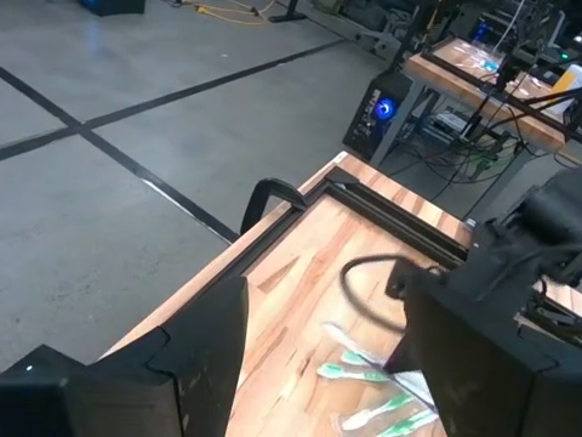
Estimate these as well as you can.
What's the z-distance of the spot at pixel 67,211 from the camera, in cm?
167.3 cm
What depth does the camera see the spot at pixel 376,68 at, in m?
4.289 m
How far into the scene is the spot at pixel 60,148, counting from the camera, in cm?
194.3 cm
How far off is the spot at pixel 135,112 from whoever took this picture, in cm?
236.3 cm
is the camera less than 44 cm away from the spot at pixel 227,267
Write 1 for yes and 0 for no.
0
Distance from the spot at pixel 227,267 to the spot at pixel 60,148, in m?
1.776 m
